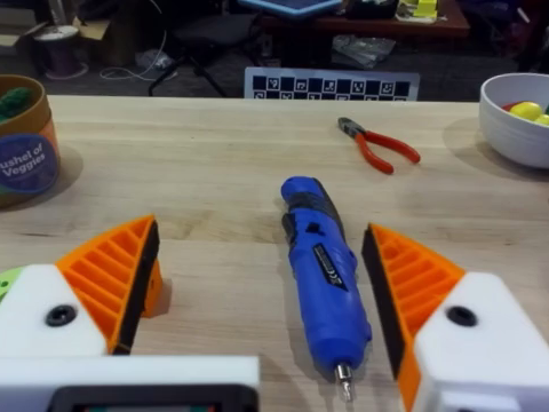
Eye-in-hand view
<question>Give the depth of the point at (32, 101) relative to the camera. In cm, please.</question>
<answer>Roughly 44.9 centimeters</answer>
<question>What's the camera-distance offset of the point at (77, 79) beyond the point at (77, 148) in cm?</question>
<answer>Roughly 236.0 centimeters</answer>
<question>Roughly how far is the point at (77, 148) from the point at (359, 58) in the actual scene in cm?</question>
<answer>Roughly 276.9 centimeters</answer>
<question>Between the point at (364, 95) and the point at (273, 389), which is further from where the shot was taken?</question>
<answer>The point at (364, 95)</answer>
